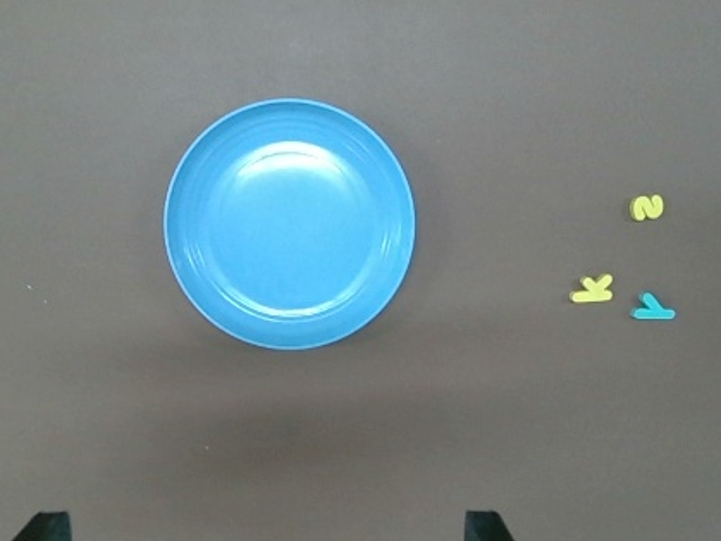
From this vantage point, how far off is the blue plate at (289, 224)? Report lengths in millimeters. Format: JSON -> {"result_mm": 539}
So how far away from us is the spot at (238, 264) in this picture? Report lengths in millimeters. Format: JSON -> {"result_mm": 538}
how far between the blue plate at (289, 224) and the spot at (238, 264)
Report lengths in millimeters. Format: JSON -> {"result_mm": 53}
